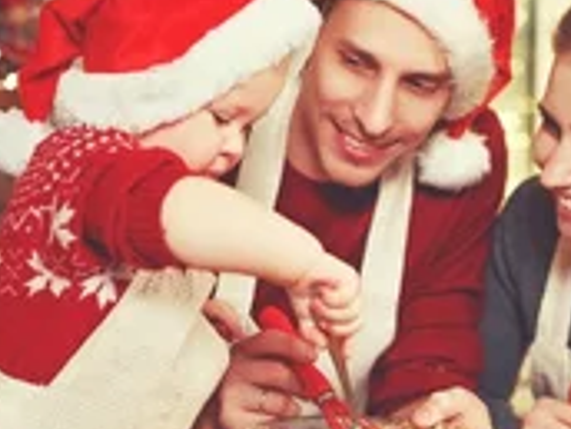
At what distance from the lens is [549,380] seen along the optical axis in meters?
2.06

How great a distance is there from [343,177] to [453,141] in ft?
0.45

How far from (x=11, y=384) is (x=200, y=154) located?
0.84ft

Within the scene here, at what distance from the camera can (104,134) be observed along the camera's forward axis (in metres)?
1.58

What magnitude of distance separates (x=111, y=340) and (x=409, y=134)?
0.52m

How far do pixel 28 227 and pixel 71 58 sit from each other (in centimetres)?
33

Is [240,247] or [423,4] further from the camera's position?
[423,4]

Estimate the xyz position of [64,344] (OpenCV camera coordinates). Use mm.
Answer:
(-172, 101, 1599)

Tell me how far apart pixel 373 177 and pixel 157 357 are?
0.51 meters

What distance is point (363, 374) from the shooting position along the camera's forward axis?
6.98 feet

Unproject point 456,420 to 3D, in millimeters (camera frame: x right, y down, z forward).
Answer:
(136, 163, 1631)

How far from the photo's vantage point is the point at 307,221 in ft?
6.87

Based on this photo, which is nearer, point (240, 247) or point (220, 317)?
point (240, 247)

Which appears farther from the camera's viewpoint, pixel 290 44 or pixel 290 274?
pixel 290 44

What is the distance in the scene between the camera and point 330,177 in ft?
6.80

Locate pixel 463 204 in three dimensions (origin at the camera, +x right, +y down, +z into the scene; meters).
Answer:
(0.18, -0.01, 2.13)

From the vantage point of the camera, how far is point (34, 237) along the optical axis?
1.59m

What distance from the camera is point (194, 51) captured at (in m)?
1.74

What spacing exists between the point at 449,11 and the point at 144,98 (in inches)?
16.3

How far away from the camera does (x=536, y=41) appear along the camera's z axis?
3937mm

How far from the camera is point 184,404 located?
1.65 metres
